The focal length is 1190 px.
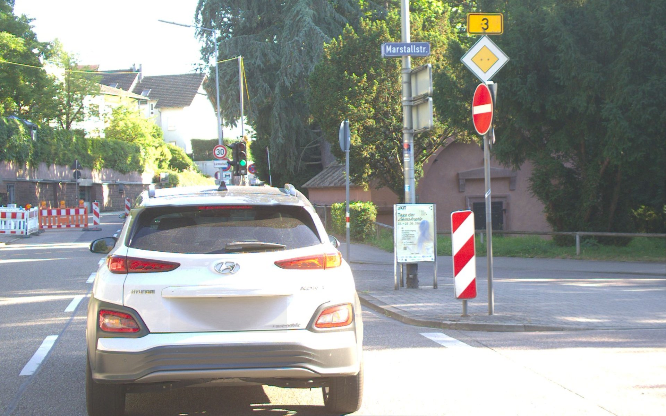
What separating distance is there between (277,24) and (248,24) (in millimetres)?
4329

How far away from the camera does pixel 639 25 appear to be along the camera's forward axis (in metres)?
26.1

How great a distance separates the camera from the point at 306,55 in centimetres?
4975

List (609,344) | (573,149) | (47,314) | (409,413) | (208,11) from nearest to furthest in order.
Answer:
1. (409,413)
2. (609,344)
3. (47,314)
4. (573,149)
5. (208,11)

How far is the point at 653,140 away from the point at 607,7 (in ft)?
10.3

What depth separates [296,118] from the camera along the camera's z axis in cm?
5292

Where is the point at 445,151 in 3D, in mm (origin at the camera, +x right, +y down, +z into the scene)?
(3588, -1632, 37273)

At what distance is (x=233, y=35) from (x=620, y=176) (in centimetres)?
3660

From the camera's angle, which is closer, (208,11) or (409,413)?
(409,413)

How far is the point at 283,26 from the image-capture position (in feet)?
179

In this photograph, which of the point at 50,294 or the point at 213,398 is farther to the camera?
the point at 50,294

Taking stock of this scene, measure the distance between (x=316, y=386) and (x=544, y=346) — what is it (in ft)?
17.4

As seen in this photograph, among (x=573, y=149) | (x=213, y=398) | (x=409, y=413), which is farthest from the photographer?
(x=573, y=149)

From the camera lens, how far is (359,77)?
34.5 metres

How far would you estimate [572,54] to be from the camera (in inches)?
1066

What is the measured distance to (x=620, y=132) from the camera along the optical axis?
2654 cm

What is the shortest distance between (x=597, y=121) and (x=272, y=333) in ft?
72.5

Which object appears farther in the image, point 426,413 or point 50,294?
point 50,294

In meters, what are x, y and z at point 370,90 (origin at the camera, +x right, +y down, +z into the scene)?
(1.13, -3.24, 34.09)

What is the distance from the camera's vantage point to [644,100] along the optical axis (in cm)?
2598

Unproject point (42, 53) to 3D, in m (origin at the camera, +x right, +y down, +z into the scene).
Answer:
(-16.76, -8.70, 69.12)

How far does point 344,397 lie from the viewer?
7.34 metres

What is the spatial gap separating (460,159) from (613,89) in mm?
14355
